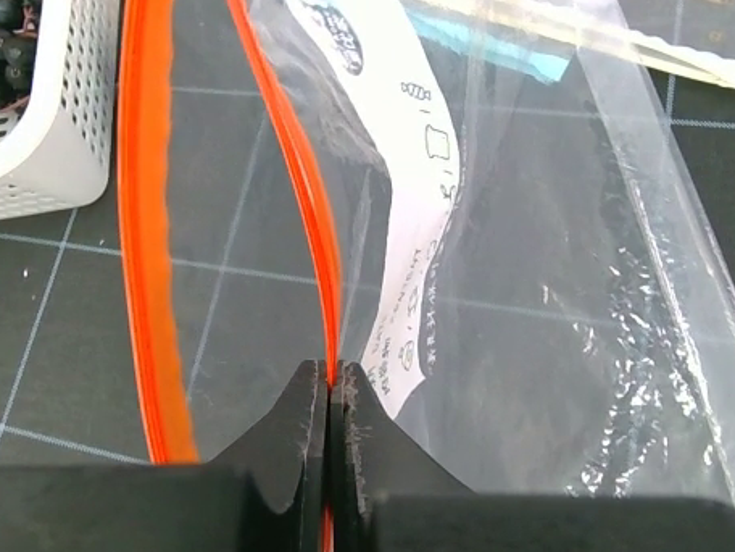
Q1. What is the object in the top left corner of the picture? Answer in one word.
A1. Basket

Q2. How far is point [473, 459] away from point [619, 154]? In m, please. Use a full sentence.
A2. Point [473, 459] and point [619, 154] sit about 0.165 m from each other.

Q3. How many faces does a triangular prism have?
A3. Five faces

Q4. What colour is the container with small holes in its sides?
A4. The container with small holes is white.

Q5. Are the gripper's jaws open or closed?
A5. The gripper's jaws are closed.

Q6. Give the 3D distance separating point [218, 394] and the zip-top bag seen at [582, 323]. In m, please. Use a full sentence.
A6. The actual distance between point [218, 394] and the zip-top bag seen at [582, 323] is close to 0.180 m.

